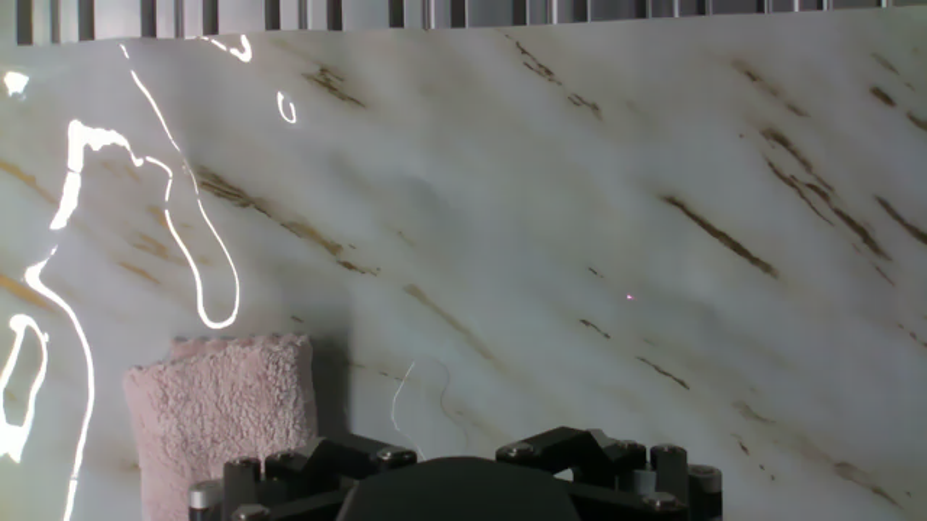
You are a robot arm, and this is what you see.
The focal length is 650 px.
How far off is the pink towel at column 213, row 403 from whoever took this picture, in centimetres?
37.8
